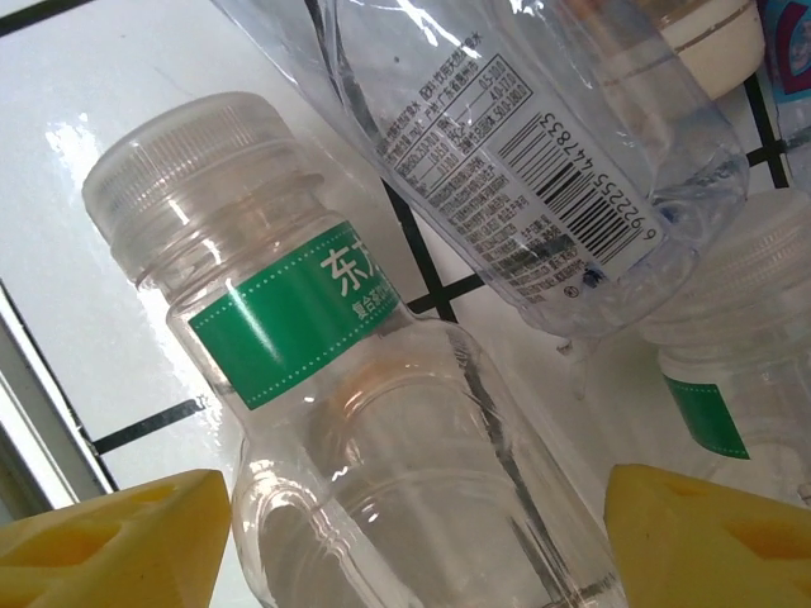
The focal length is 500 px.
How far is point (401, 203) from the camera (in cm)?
12.8
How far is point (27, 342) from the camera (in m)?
0.124
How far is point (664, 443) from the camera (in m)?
0.144
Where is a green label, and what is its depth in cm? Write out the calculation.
Position in the image: (304, 304)
Opposite edges: (218, 366), (369, 264)
Size in the image = sqrt((369 - 218)^2 + (366 - 264)^2) = 182 px
Actual size: about 3.1 cm
Distance = focal length * actual size / size in the image = 500 * 3.1 / 182 = 8.5 cm
